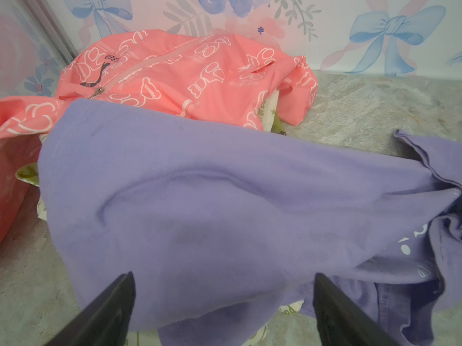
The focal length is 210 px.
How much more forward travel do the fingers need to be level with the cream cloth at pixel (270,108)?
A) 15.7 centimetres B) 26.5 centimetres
B
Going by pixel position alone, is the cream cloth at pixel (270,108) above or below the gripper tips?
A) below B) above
B
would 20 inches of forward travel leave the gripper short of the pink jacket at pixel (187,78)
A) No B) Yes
A
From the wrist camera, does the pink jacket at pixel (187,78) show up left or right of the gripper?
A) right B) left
B
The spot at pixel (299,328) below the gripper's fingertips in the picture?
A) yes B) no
A
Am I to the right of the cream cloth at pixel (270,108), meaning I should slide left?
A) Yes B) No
B
